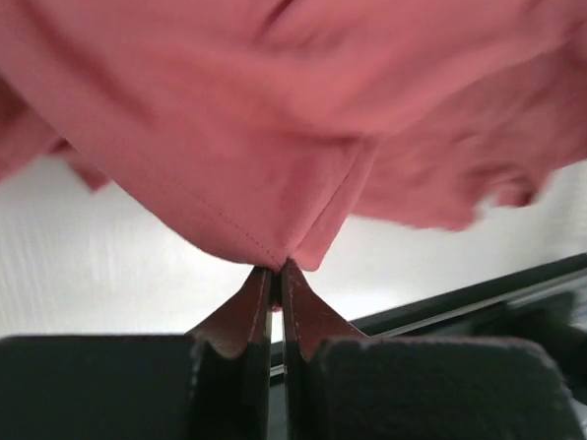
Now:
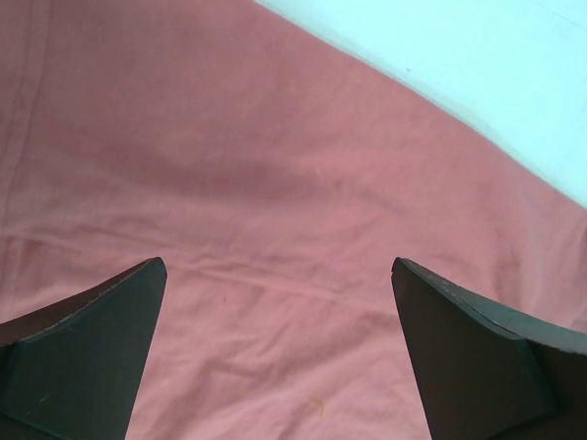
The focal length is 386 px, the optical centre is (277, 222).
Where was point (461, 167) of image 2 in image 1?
out of view
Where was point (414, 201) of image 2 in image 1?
out of view
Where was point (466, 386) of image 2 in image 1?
on the gripper
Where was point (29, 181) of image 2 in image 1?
out of view
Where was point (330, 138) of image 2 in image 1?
out of view
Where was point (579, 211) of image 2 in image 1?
out of view
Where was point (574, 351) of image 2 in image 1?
on the gripper
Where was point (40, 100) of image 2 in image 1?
out of view
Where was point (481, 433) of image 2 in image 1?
on the gripper
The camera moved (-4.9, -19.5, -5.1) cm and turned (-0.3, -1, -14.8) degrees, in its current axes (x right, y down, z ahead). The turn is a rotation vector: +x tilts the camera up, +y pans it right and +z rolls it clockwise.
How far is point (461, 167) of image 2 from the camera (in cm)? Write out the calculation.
In image 1: out of view, so can't triangulate
Estimated depth ≈ 23.3 cm
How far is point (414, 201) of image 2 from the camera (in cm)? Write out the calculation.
In image 1: out of view, so can't triangulate
Estimated depth ≈ 23.3 cm
